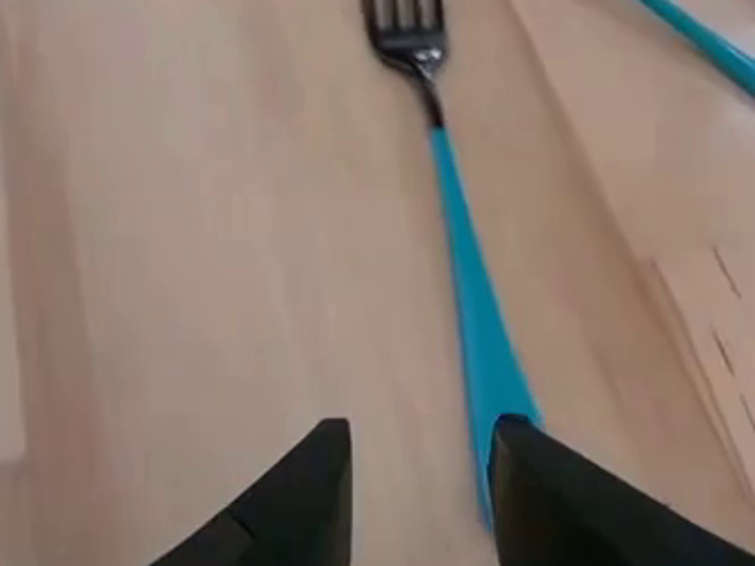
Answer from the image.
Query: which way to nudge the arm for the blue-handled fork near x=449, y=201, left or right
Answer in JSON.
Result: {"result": "right"}
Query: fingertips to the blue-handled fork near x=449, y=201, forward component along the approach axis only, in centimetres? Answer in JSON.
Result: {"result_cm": 7.7}
